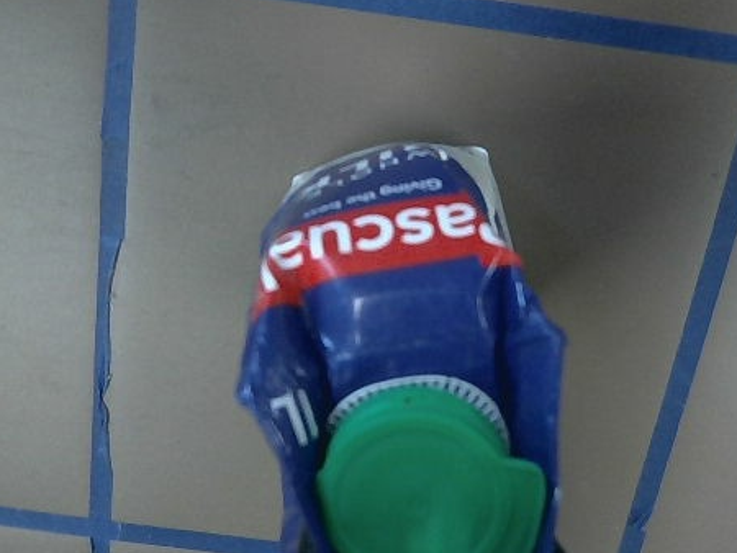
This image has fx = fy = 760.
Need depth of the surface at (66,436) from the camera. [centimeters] 33.0 centimeters
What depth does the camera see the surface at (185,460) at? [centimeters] 33.2 centimeters
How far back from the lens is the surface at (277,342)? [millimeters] 138 millimeters
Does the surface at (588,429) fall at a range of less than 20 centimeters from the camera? No
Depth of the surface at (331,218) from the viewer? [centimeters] 15.7 centimeters
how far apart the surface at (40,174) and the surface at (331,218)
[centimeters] 18.4 centimeters
